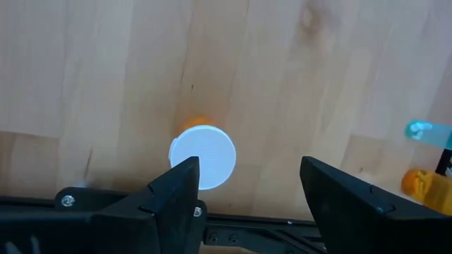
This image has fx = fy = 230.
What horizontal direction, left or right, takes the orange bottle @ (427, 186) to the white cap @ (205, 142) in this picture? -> Left
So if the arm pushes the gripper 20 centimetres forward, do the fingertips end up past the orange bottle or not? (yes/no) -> Yes
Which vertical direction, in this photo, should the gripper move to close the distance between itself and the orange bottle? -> Down
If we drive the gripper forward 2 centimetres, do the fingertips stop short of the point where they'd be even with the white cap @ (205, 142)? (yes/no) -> Yes
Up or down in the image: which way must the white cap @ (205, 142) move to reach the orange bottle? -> Down
